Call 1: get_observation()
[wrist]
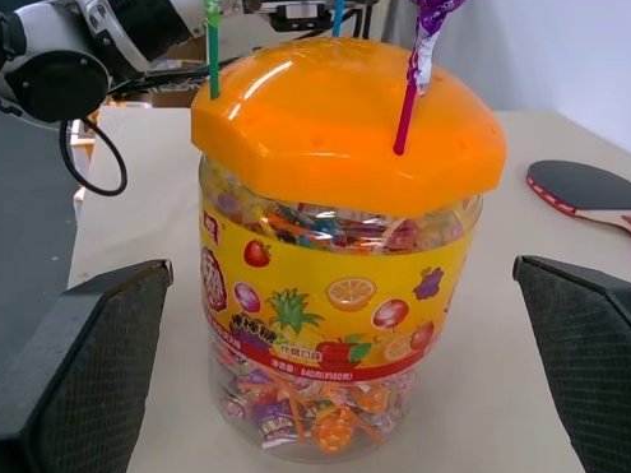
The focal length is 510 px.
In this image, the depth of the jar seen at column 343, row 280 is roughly 0.194 m.
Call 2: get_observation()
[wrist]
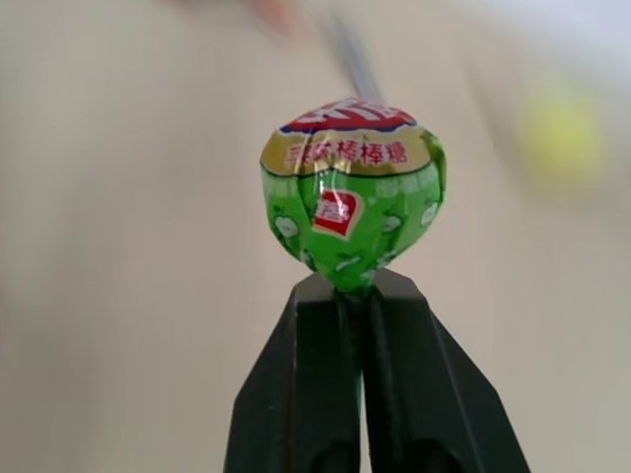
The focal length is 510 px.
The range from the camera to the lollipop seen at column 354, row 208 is 0.073 m.
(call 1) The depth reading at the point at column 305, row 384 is 0.230 m.
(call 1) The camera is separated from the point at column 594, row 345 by 0.075 m.
